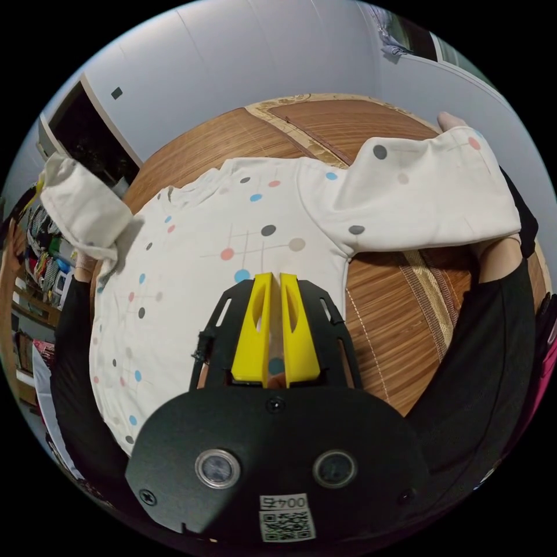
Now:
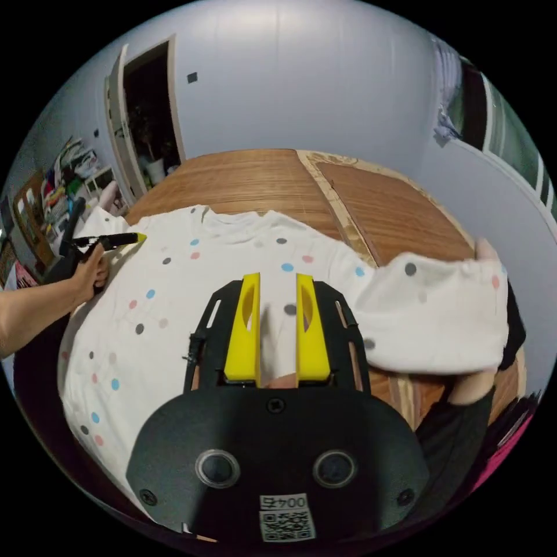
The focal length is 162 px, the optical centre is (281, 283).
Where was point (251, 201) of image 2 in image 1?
[210, 163]
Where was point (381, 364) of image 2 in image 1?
[379, 246]
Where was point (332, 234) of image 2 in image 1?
[295, 156]
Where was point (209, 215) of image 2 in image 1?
[174, 192]
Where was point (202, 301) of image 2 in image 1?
[185, 261]
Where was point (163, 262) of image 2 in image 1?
[146, 248]
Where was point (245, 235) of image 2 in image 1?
[209, 190]
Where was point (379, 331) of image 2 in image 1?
[366, 217]
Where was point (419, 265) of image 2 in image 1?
[388, 146]
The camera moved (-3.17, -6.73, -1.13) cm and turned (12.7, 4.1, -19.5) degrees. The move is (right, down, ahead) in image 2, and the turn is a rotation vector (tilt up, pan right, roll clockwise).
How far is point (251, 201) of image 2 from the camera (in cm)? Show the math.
Same point in image 1: (210, 163)
Lens distortion: too large to triangulate
Depth ~ 43.9 cm
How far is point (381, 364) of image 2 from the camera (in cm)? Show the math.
Same point in image 1: (379, 246)
Lens distortion: too large to triangulate
Depth ~ 16.5 cm
